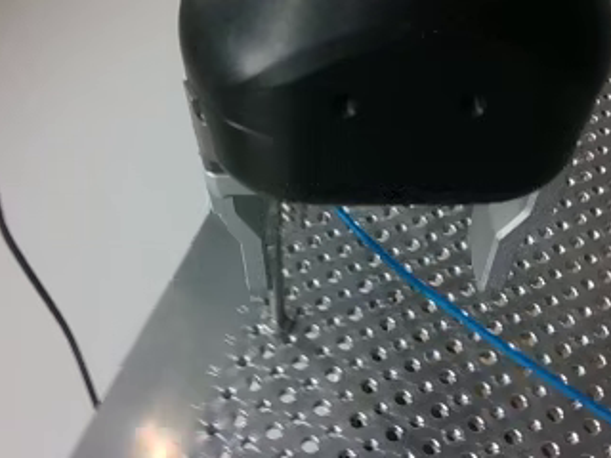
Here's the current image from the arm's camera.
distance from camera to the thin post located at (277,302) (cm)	31.4
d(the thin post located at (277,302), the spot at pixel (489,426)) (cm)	13.2
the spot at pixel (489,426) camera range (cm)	30.5
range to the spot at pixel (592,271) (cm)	35.9
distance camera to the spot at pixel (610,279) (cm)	35.9
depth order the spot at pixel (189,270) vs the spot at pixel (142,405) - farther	spot at pixel (189,270)
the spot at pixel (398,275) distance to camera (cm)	35.7
